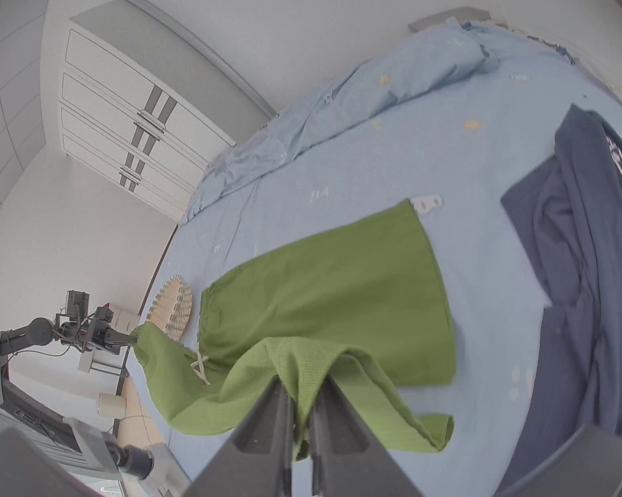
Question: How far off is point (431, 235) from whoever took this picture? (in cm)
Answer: I'd estimate 26.2 cm.

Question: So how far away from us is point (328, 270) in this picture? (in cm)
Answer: Roughly 32.5 cm.

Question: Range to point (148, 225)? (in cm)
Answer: Somewhere near 220.8 cm.

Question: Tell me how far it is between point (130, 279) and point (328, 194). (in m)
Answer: Estimated: 2.970 m.

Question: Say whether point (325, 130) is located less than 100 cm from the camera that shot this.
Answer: yes

